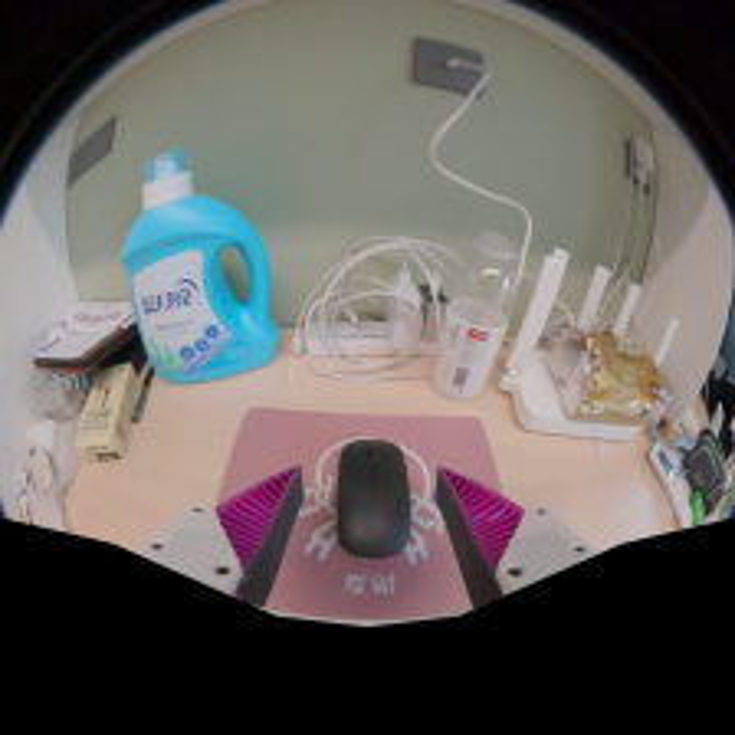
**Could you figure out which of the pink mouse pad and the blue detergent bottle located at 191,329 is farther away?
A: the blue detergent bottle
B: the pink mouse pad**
A

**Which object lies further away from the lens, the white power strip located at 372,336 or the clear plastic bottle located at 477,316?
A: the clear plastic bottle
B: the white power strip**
B

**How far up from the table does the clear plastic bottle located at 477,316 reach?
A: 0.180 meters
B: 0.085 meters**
A

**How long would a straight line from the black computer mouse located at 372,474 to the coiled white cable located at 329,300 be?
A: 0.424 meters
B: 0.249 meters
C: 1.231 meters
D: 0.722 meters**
B

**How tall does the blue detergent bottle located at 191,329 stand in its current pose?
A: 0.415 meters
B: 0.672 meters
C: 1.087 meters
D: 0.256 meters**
D

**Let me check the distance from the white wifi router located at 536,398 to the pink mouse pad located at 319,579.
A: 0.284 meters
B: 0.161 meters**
A

